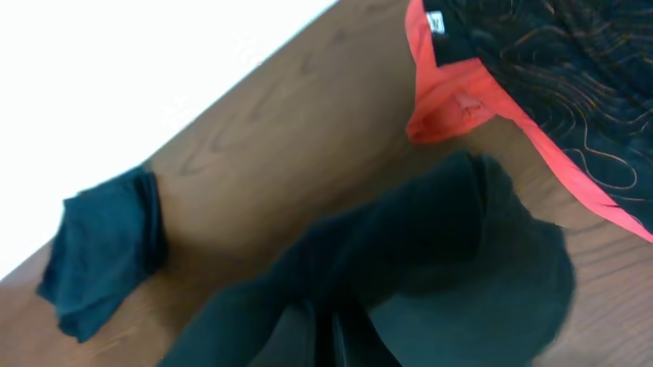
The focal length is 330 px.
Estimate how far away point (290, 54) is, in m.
0.674
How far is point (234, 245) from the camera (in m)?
0.616
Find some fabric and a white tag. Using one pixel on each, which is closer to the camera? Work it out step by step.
Fabric: pixel (109, 246), depth ≈ 68.9 cm
White tag: pixel (434, 15), depth ≈ 53.0 cm
Comparison: 53.0 < 68.9
Answer: white tag
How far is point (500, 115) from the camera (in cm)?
46.7
